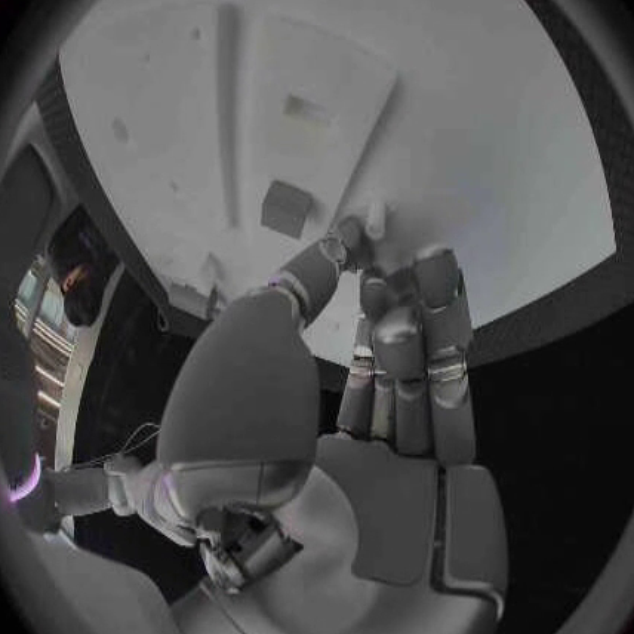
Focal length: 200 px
Distance of the board at column 461, row 144 from the lens?

6 centimetres

Which one is farther, camera-wise: the point at column 316, row 338 or the point at column 476, row 305?

the point at column 316, row 338

What is the distance between the camera and the point at column 236, row 245?

15 centimetres

